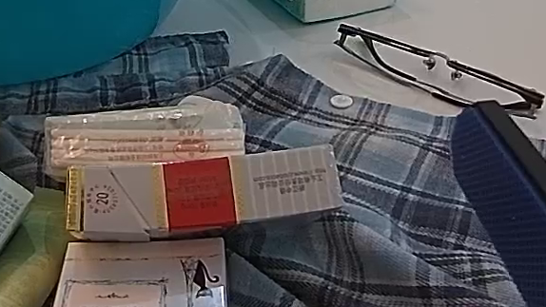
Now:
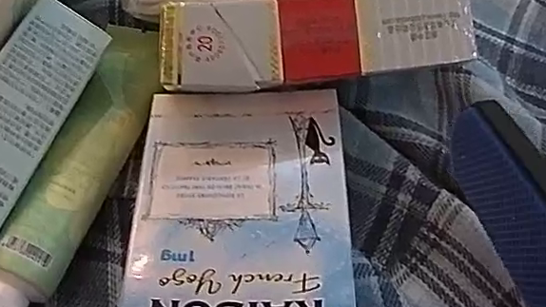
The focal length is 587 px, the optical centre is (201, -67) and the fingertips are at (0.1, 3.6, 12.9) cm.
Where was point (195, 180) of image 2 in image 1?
out of view
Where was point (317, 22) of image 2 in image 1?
[196, 181]
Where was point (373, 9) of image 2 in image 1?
[245, 169]
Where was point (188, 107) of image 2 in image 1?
[95, 253]
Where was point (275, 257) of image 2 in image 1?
out of view
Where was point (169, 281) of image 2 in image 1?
out of view
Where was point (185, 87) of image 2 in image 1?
[89, 235]
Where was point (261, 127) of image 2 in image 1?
[155, 268]
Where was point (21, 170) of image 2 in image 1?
out of view
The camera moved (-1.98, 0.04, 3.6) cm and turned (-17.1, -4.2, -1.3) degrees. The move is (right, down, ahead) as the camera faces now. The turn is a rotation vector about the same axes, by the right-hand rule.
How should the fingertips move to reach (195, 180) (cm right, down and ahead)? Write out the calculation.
In image 1: out of view, so can't triangulate
Depth by eye ≈ 14.4 cm
Right of the camera ≈ -0.2 cm
Down from the camera ≈ 6.5 cm
From the fingertips = (right, down, depth) − fingertips = (-0.2, 6.5, 14.4) − (0.1, 3.6, 12.9) = (-0.3, 2.9, 1.5) cm
Is that point where the fingertips would close? no
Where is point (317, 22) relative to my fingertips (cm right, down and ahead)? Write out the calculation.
In image 1: (196, 181)
Lens distortion: noticeable, but triangulation still works here
Corrected for the turn = (196, 181) rotated by (17.1, 4.2, 1.3) degrees = (235, -7)
Parallax in x = 235 − 317 = -82 px
Pixels from centre = 235 − 201 = 34 px
Depth = (focal length × move right − pixels from centre × move ahead) / parallax = (587 × (-1.98) − 34 × 3.6) / (-82) = (-1162.26 − 122.4) / (-82) = -1284.66 / (-82) = 15.7 cm
Right of the camera = (x − centre x) × depth / focal length = (317 − 201) × 15.7 / 587 = 3.1 cm
Down from the camera = (y − centre y) × depth / focal length = (22 − (-67)) × 15.7 / 587 = 2.4 cm
From the fingertips = (right, down, depth) − fingertips = (3.1, 2.4, 15.7) − (0.1, 3.6, 12.9) = (3.0, -1.2, 2.8) cm
Is that point where the fingertips would close? no
